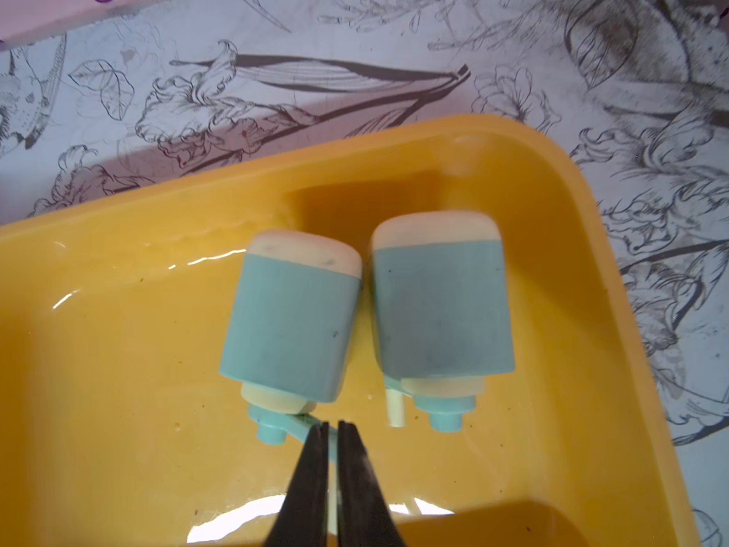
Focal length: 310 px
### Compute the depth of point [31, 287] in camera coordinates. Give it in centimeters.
~18.3 cm

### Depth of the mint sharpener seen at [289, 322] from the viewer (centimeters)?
~12.5 cm

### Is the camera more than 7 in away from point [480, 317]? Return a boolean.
False

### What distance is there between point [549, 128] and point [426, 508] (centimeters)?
~24.1 cm

